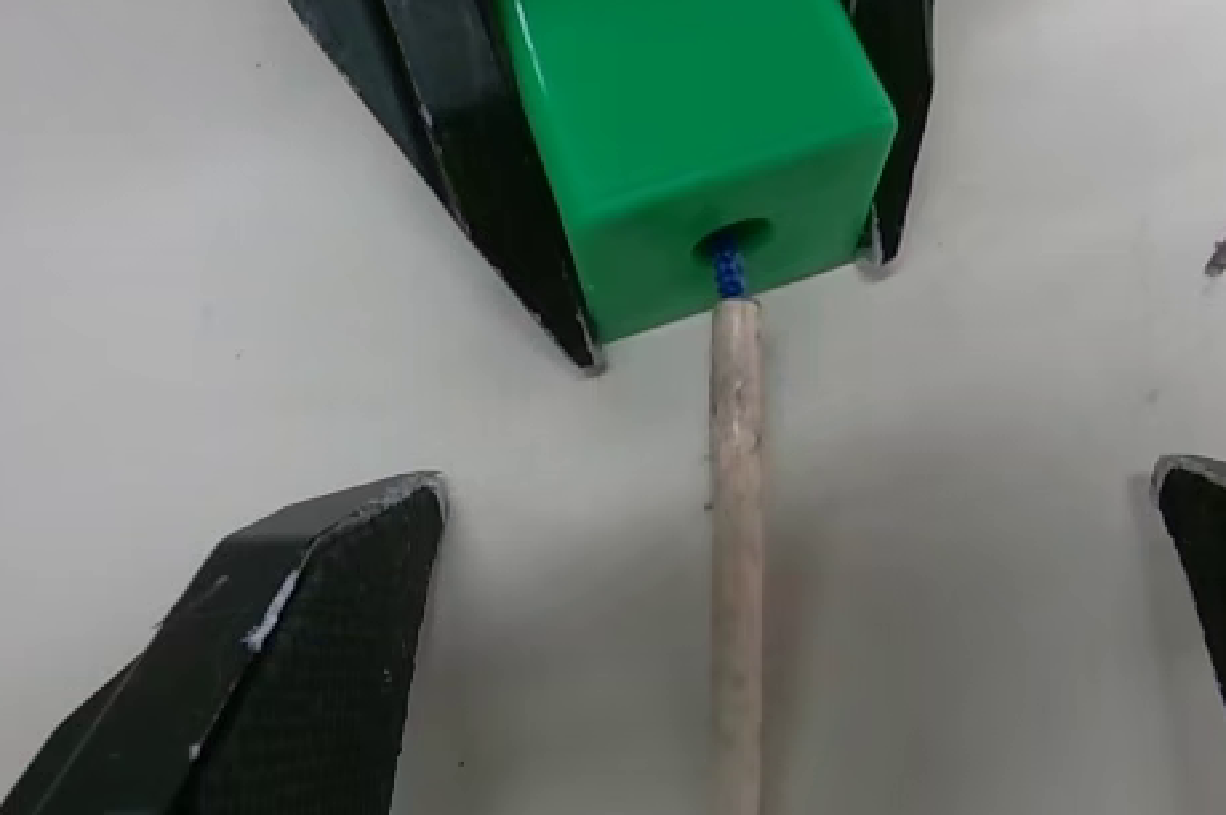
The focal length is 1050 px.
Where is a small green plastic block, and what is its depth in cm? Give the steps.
Location: (704, 97)
Edge pixels: (539, 144), (857, 43)
Apparent size = √((857 - 539)² + (144 - 43)²) = 334 px
True size ≈ 2.7 cm
Depth = focal length × true size / apparent size = 1050 × 2.7 / 334 = 8.5 cm
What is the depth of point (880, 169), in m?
0.091
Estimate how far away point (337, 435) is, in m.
0.102
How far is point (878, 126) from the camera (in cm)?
8.3
